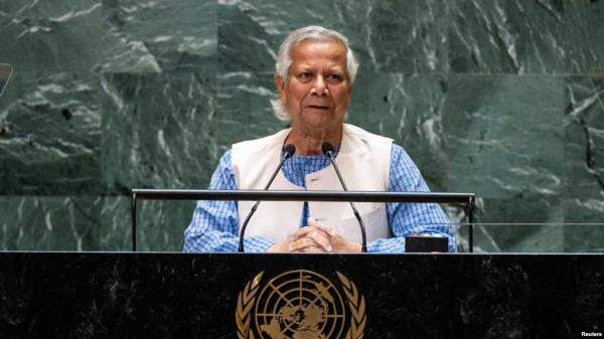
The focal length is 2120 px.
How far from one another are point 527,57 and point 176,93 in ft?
6.06

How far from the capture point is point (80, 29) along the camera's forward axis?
11023mm

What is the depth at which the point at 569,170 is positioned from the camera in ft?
36.3

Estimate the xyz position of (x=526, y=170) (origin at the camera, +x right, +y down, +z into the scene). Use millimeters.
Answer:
(1176, 5, 11055)

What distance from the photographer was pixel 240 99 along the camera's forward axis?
36.1ft

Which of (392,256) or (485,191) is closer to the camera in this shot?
(392,256)

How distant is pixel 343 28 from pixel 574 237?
5058 millimetres

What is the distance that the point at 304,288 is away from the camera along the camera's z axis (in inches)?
189

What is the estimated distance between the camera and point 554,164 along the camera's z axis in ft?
36.3

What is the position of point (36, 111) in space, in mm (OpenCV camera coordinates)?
(-1377, -303, 10984)

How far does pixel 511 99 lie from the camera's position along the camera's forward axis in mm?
11102

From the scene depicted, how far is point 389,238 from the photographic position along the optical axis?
7055 mm

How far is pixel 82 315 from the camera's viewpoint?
15.7 ft

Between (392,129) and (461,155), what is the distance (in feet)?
1.30

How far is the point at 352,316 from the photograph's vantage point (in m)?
4.78

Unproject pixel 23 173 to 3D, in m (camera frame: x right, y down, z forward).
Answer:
(-1.45, 0.02, 11.03)

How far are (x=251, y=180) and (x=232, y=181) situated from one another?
10cm

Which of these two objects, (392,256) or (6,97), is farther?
(6,97)

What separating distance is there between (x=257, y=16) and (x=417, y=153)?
1.10m

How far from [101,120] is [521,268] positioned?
6410 millimetres
